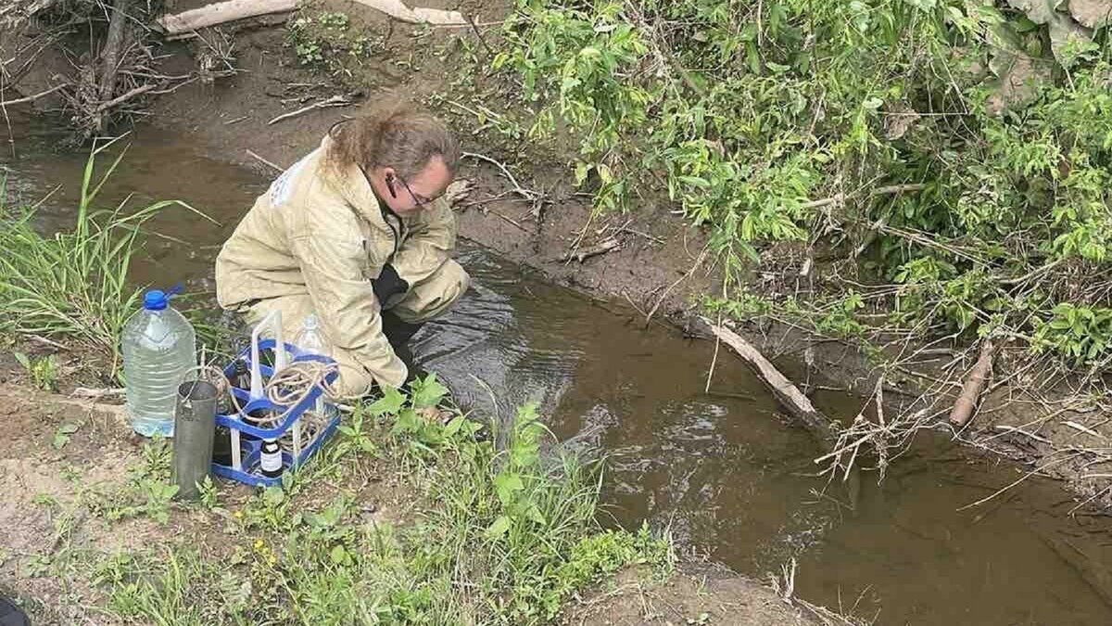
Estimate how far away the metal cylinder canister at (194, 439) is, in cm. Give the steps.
Edges: (200, 380), (188, 499)
True span ≈ 35.7 cm
Apparent span = sqrt((200 - 188)^2 + (499 - 380)^2) = 120 px
Focal length ≈ 1120 px
Distance = focal length * true span / apparent span = 1120 * 35.7 / 120 = 333.2 cm
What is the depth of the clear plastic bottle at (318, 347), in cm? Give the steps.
Edges: (303, 319), (329, 413)
True span ≈ 34.6 cm
Apparent span = sqrt((329 - 303)^2 + (413 - 319)^2) = 98 px
Distance = focal length * true span / apparent span = 1120 * 34.6 / 98 = 395.4 cm
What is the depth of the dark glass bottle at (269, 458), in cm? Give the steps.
Edges: (271, 440), (271, 477)
True span ≈ 11.9 cm
Apparent span = 477 - 440 = 37 px
Distance = focal length * true span / apparent span = 1120 * 11.9 / 37 = 360.2 cm
